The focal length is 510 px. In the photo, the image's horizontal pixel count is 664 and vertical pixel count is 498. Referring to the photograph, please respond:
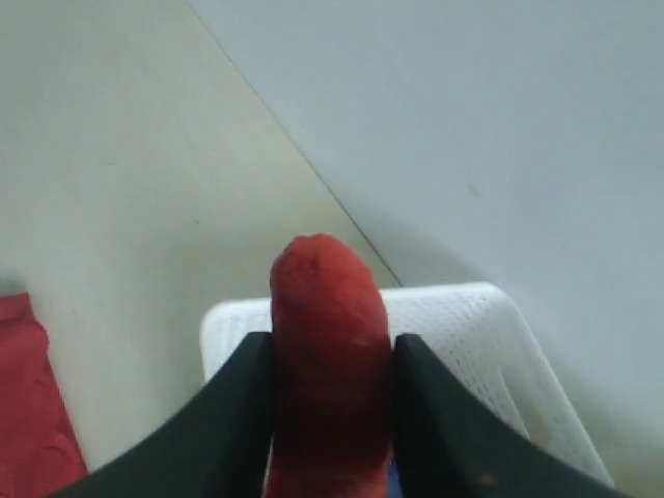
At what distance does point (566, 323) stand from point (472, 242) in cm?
8.2

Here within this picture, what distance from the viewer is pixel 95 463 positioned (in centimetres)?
30.0

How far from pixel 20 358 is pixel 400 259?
0.28 metres

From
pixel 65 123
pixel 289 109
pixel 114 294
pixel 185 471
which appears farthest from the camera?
pixel 289 109

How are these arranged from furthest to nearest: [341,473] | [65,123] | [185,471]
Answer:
[65,123], [341,473], [185,471]

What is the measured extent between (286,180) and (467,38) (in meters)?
0.22

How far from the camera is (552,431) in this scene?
0.32m

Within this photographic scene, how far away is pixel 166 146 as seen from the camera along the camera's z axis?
0.47 metres

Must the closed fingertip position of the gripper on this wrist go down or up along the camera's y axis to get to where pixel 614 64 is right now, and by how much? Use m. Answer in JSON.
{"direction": "up", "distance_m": 0.119}

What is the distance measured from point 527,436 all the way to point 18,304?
34.2 cm

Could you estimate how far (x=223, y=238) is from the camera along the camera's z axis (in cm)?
42.7

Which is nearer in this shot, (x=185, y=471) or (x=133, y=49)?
(x=185, y=471)

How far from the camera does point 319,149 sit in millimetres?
493

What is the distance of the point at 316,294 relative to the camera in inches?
4.20

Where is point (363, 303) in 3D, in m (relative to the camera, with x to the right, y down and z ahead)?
(0.007, 0.016, 0.109)

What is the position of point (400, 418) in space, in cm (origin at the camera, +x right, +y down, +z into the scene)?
(1.1, 3.0, 8.1)

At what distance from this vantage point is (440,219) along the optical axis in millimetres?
394

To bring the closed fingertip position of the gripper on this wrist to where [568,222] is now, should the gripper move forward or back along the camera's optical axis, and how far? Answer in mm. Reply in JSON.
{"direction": "forward", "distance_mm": 193}

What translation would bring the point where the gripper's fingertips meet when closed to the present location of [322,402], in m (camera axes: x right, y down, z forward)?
(-0.003, -0.005, -0.035)

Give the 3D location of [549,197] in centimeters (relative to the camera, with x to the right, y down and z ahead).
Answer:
(13.6, -1.9, 31.8)

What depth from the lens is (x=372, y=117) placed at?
1.382ft

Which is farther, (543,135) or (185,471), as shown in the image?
(543,135)

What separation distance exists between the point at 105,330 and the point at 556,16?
0.34m

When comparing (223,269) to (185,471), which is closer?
(185,471)

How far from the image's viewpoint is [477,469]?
2.52 inches

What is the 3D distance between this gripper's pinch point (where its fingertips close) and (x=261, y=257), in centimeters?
31.2
